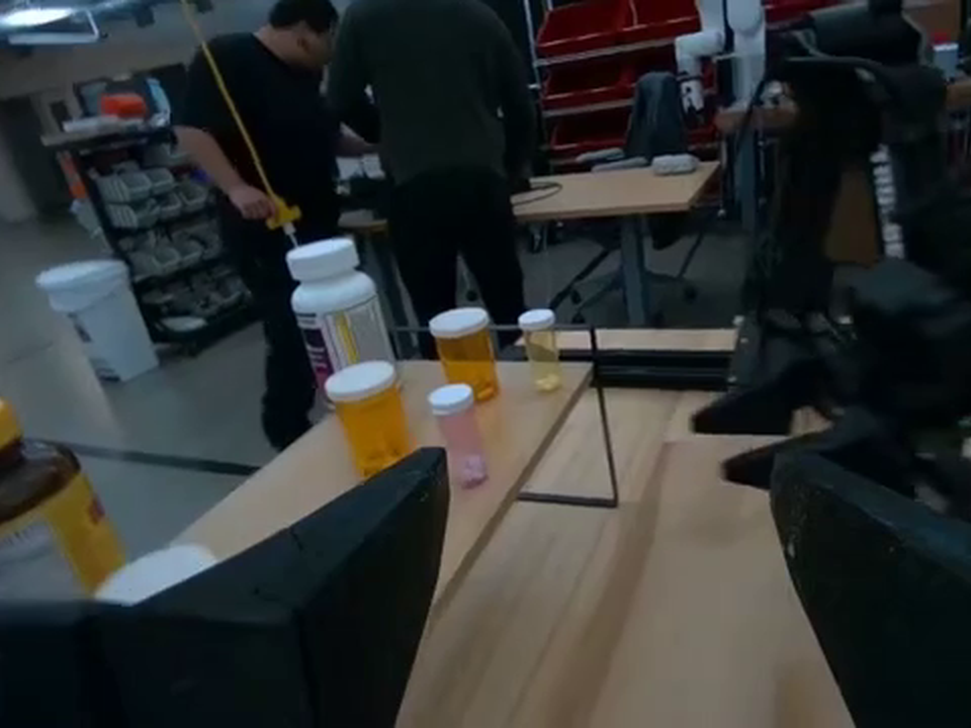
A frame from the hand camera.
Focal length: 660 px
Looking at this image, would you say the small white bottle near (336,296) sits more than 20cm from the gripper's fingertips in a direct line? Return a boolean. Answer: true
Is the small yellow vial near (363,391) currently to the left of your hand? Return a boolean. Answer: true
